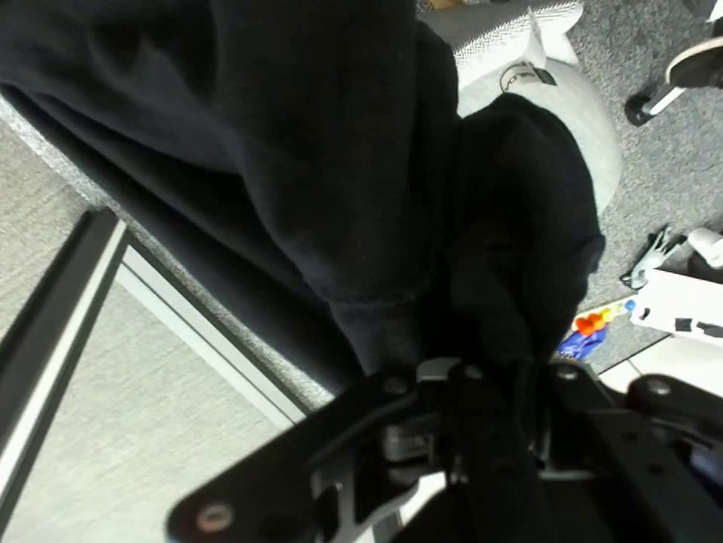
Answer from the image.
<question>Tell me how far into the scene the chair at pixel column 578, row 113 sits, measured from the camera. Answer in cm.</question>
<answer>83.9 centimeters</answer>
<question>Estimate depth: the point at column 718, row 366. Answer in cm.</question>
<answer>161.1 centimeters</answer>
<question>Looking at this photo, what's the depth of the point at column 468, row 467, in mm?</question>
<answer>88 millimeters</answer>
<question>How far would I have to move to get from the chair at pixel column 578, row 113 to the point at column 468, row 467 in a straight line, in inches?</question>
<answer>33.9 inches</answer>
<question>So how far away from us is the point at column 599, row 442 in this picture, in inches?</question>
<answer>3.7 inches</answer>
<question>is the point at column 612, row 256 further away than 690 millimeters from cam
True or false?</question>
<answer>true</answer>
